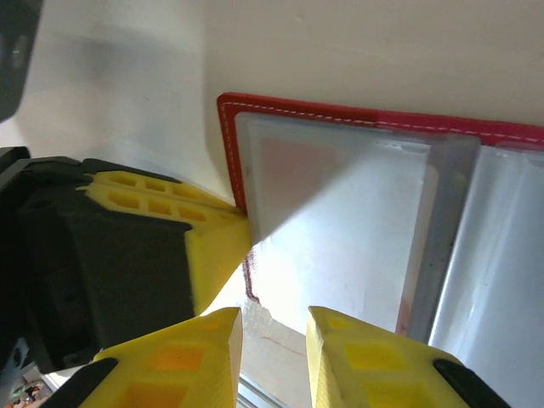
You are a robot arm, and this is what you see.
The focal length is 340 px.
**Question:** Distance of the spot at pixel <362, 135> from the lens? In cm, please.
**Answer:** around 8.9 centimetres

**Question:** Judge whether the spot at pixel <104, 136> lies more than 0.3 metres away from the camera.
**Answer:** no

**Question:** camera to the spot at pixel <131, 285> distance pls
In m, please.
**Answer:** around 0.108 metres

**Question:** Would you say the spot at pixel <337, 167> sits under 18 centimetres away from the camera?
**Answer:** yes

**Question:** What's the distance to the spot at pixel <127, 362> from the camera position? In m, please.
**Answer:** around 0.062 metres

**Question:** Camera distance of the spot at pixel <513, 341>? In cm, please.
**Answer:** around 8.9 centimetres

